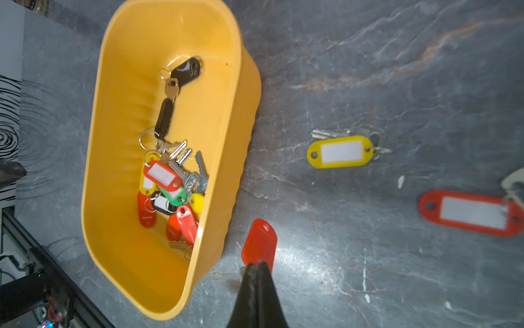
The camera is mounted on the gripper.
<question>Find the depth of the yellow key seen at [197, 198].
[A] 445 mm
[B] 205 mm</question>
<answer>B</answer>
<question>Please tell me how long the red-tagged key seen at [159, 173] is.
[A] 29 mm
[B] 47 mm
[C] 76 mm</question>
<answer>B</answer>
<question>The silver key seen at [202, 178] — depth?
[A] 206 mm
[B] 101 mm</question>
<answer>A</answer>
